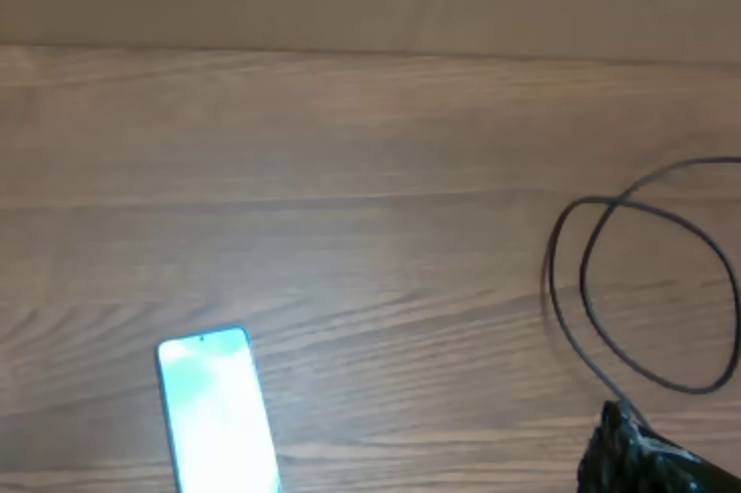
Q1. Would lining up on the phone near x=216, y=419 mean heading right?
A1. Nope.

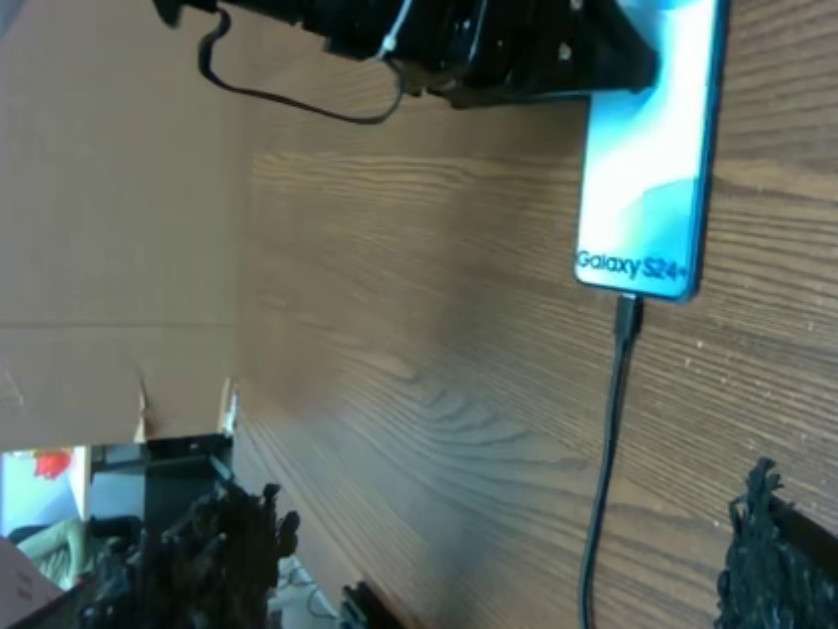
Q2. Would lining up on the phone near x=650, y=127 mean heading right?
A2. Yep.

